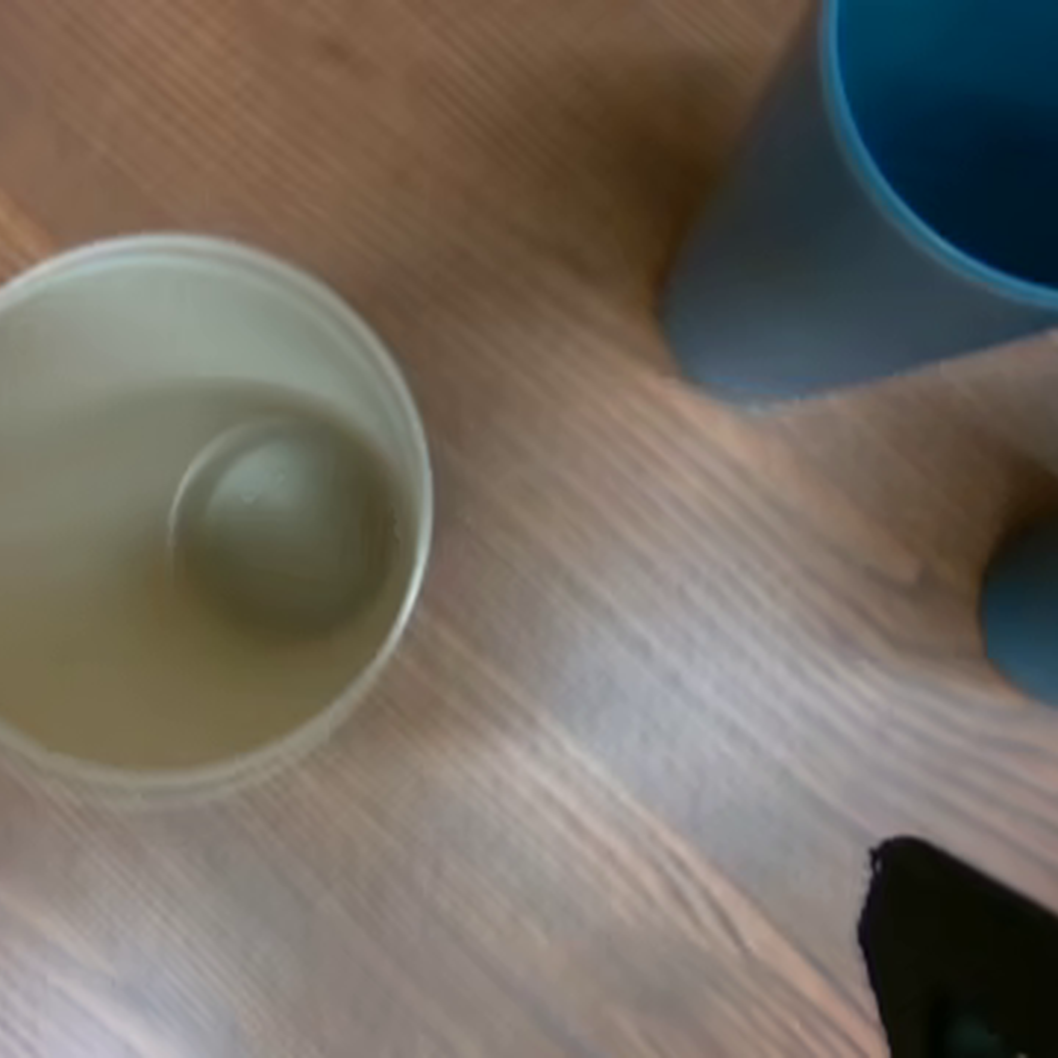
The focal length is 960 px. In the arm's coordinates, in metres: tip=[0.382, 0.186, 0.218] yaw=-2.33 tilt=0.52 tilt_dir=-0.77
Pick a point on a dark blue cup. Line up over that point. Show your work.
Dark blue cup: at (1027, 163)
Going straight down, the gripper lands at: (419, 674)
Gap right in the image ≈ 0.140 m
Gap up in the image ≈ 0.127 m
Image right, in the arm's axes = (cos(yaw), sin(yaw)) = (cos(-2.33), sin(-2.33)) = (-0.688, -0.725)
Image up, in the arm's axes = (-sin(yaw), cos(yaw)) = (0.725, -0.688)
Move = gap right × image right + gap up × image up = 0.140 × (-0.688, -0.725) + 0.127 × (0.725, -0.688) = (-0.004, -0.189) m
New position = tip + move = (0.382, 0.186) + (-0.004, -0.189) = (0.378, -0.003) m
Distance to move = √((-0.004)² + (-0.189)²) = 0.189 m
Lined up before the move (within 0.02 m)? 0.189 ≥ 0.02, so no
